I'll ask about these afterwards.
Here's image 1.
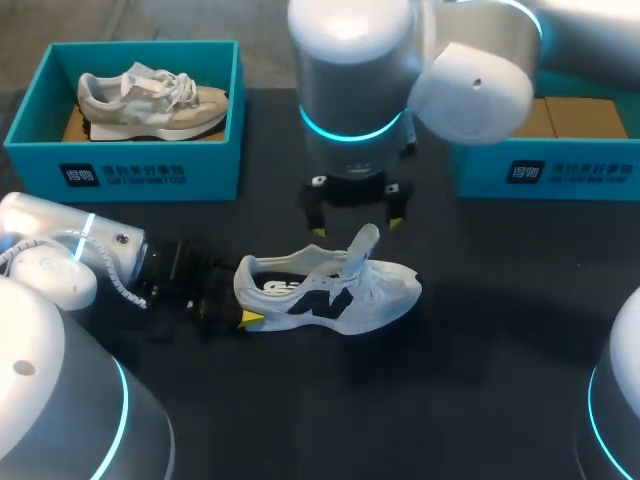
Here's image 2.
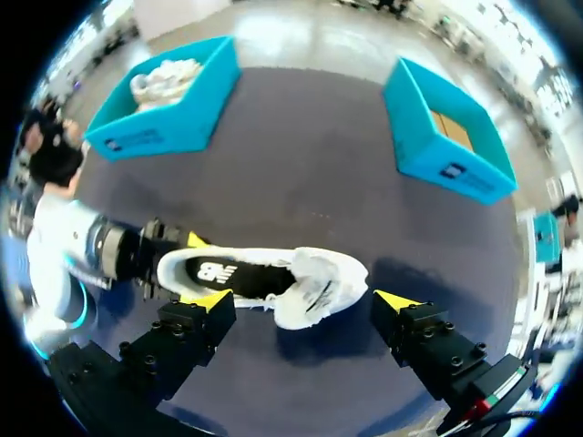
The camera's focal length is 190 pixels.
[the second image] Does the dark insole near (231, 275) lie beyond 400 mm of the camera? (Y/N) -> N.
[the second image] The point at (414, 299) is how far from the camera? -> About 307 mm.
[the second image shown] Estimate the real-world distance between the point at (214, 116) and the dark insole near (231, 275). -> About 331 mm.
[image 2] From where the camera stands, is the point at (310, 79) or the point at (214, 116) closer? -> The point at (214, 116).
